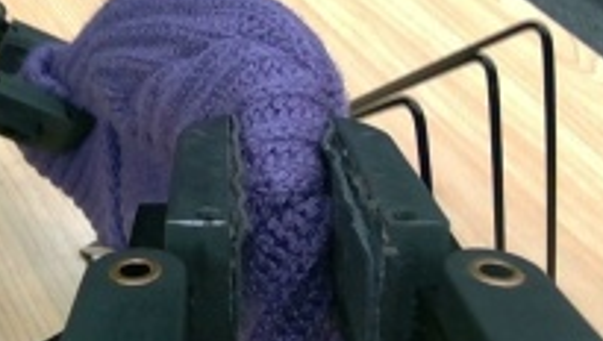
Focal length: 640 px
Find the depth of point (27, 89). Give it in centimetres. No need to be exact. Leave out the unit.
21
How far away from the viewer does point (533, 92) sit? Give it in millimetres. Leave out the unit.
436
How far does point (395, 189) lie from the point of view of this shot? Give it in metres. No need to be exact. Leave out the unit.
0.08
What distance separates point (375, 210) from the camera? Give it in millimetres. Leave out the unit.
82
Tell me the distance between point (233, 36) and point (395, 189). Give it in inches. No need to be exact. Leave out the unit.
3
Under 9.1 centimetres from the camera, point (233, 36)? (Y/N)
N
